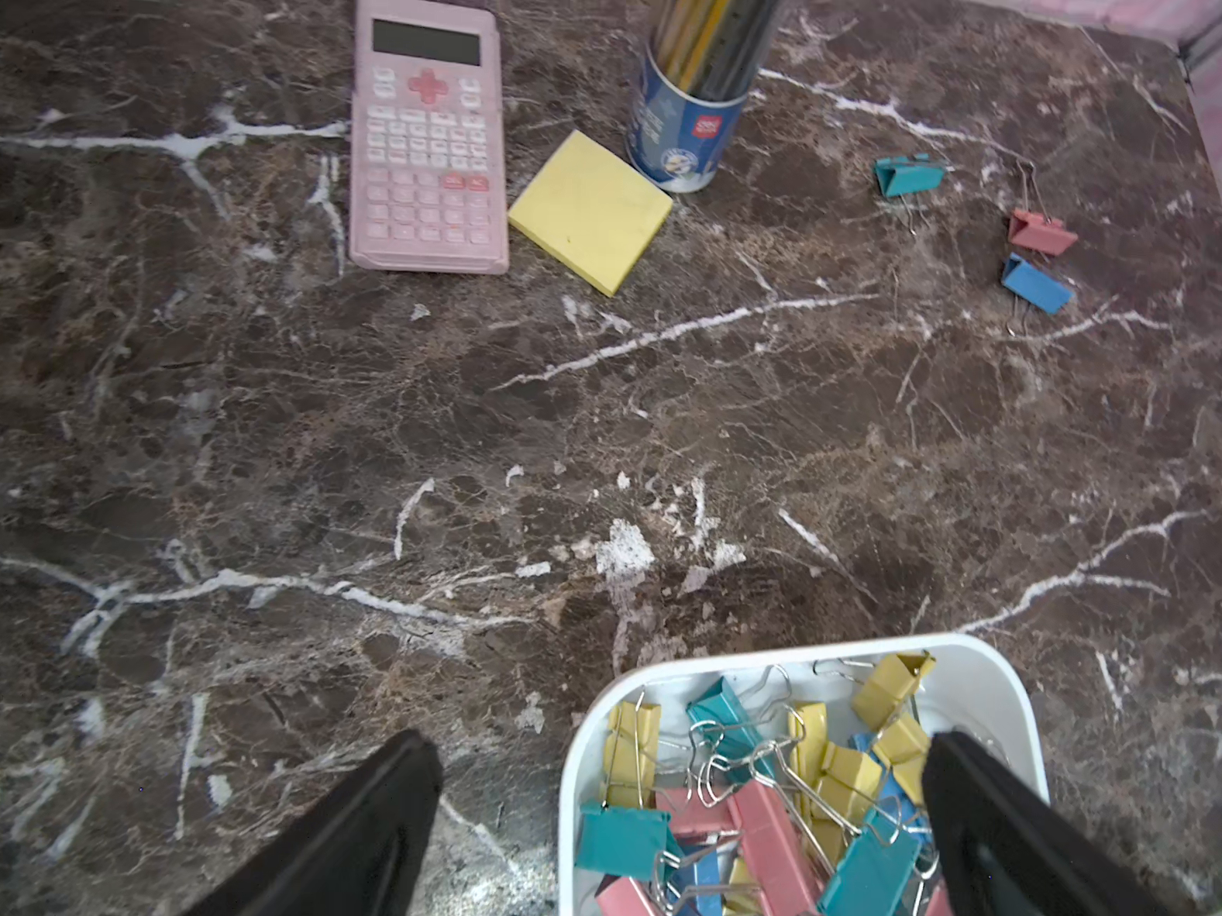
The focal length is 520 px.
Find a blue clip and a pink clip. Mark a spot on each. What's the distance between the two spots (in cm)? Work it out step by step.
Blue clip: pixel (1025, 278), depth ≈ 40.8 cm
Pink clip: pixel (1035, 233), depth ≈ 42.2 cm
Difference across the image ≈ 4.3 cm
Depth difference = 42.2 - 40.8 = 1.4 cm
Total distance = √(difference across the image² + depth difference²) = √(4.3² + 1.4²) = 4.5 cm
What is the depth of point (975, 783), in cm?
8.4
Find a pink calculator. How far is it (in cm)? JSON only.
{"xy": [426, 101], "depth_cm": 30.4}
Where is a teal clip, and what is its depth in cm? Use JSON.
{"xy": [907, 175], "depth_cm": 39.2}
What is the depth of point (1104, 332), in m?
0.44
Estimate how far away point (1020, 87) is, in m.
0.47
